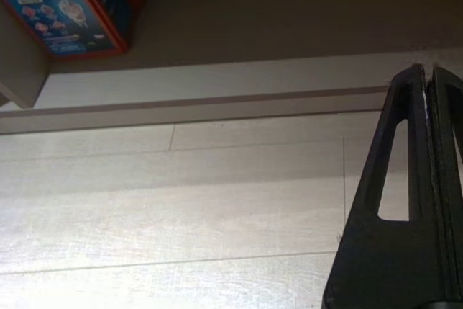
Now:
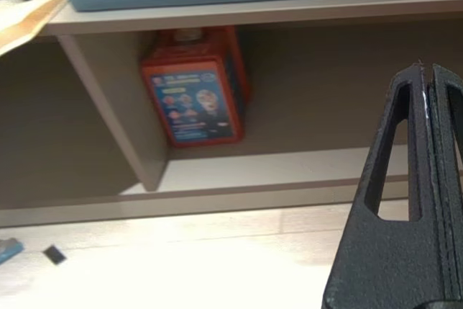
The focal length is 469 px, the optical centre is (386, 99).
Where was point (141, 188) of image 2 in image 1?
[14, 105]
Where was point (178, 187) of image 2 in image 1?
[58, 104]
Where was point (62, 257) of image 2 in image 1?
out of view
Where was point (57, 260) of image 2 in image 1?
out of view
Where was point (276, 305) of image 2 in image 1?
[156, 224]
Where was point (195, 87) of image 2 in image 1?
out of view
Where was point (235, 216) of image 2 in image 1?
[125, 132]
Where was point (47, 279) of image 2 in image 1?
out of view
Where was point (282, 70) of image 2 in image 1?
out of view
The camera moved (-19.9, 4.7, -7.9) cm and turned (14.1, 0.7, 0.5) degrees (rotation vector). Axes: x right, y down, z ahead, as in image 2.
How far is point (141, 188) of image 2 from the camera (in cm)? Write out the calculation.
Same point in image 1: (14, 105)
Lens distortion: too large to triangulate
Estimated depth ~ 83.3 cm
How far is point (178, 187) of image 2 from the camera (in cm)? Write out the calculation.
Same point in image 1: (58, 104)
Lens distortion: too large to triangulate
Estimated depth ~ 83.5 cm
